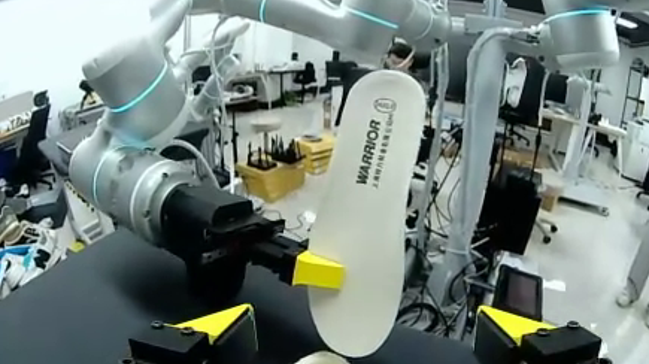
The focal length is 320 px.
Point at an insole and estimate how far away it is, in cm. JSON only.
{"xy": [364, 209], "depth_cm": 24.8}
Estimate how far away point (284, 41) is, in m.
5.924
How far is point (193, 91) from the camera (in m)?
1.733
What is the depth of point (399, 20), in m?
0.554
